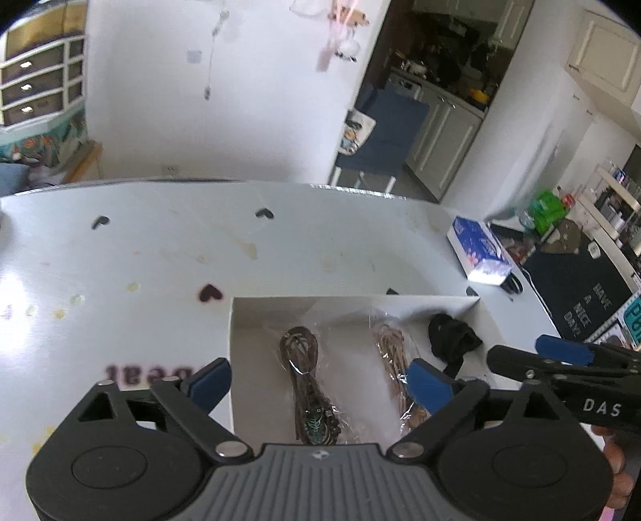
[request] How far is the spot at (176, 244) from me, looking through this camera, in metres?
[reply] 0.360 m.
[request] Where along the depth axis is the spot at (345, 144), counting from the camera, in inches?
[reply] 51.4 in.
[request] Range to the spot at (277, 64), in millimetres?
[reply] 907 mm.
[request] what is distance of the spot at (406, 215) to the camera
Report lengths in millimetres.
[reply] 545 mm.
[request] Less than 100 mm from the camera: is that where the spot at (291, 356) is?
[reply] No.
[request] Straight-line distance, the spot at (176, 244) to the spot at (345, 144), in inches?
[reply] 46.8 in.
